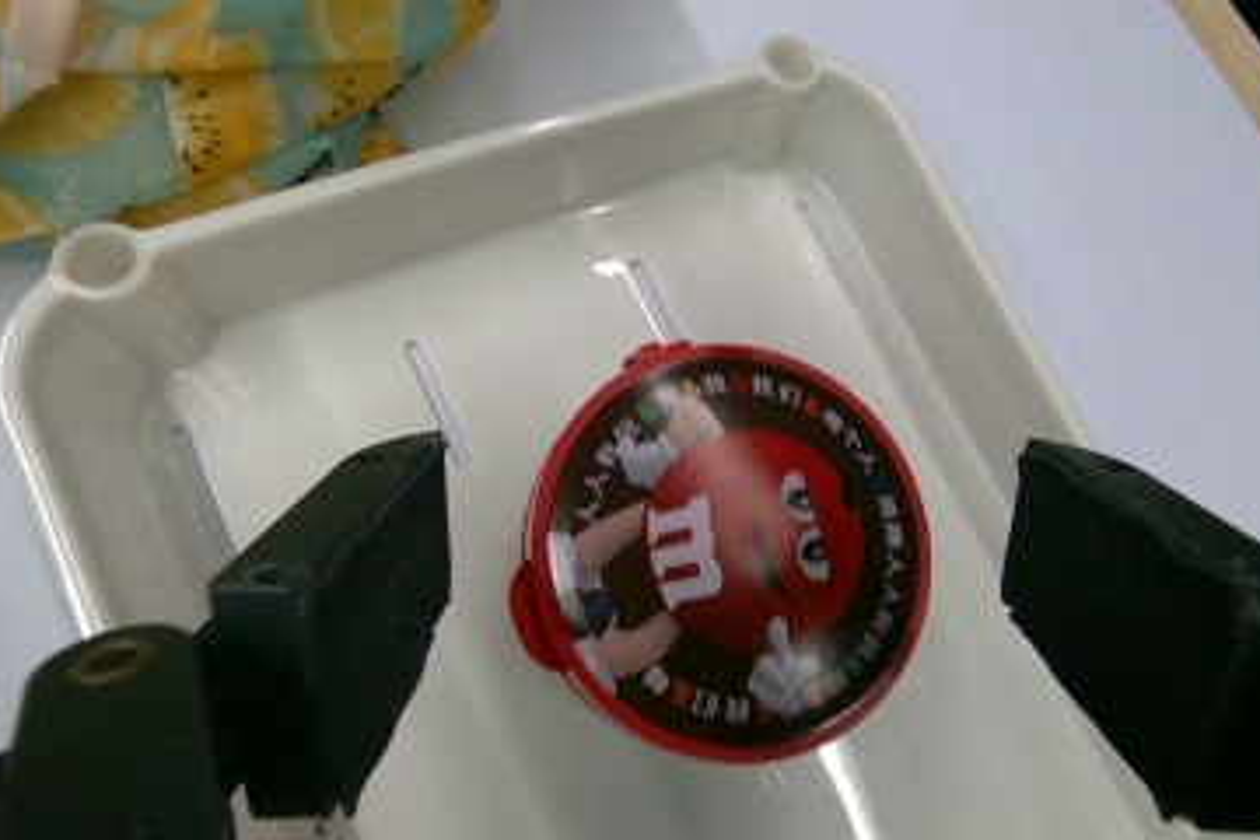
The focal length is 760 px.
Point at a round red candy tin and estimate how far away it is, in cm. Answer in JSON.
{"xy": [719, 589], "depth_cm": 11.2}
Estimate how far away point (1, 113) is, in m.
0.13
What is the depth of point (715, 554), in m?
0.11
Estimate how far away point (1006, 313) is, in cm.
19.0
